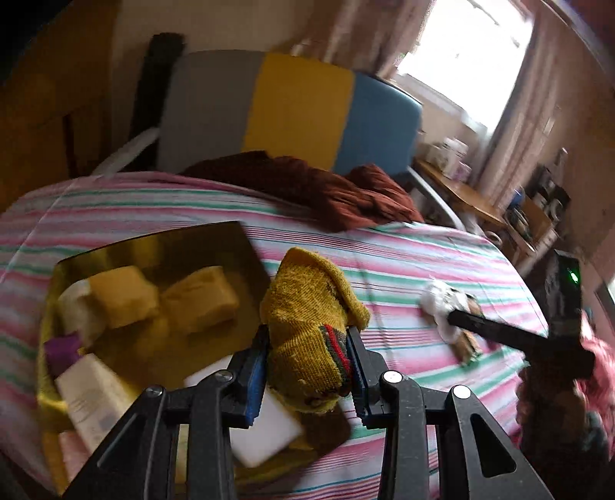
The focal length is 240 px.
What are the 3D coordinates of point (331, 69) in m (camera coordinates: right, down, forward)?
(0.103, -0.802, 0.692)

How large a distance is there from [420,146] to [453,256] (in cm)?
106.0

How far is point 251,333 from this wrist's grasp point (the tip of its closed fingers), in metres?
0.14

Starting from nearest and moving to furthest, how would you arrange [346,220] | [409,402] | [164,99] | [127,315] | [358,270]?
[409,402] < [127,315] < [358,270] < [346,220] < [164,99]

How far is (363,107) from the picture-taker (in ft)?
2.60

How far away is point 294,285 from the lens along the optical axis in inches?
4.37

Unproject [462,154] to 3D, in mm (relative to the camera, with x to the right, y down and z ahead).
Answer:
(894, -654, 1009)

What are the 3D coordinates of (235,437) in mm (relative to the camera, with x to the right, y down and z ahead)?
(-57, 135, 148)

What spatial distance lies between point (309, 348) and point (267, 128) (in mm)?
920

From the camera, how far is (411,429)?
5.0 cm

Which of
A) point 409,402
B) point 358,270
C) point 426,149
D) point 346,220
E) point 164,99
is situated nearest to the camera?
point 409,402

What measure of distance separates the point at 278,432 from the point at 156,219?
14.23 inches

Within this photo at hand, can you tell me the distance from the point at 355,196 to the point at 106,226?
18.68 inches

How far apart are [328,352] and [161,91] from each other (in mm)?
1150

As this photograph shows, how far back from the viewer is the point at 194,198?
1.293 feet

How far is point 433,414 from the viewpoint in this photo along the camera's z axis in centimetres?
6.2

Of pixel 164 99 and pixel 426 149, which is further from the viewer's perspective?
pixel 426 149

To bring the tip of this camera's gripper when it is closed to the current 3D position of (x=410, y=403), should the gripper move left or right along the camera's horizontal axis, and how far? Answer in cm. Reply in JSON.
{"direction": "right", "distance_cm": 3.3}

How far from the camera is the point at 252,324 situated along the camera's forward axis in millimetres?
259

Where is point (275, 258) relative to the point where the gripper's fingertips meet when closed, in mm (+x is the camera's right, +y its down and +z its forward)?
(-44, -50, 209)

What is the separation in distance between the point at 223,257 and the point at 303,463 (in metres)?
0.27

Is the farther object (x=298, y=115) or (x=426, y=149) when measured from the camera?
(x=426, y=149)

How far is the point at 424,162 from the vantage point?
3.904 feet

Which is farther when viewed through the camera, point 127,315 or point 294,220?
point 294,220

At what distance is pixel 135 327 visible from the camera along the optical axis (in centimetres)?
20.9

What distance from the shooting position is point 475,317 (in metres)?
0.18

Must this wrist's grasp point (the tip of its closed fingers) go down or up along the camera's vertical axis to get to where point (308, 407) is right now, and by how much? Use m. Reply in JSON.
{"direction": "down", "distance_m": 0.024}
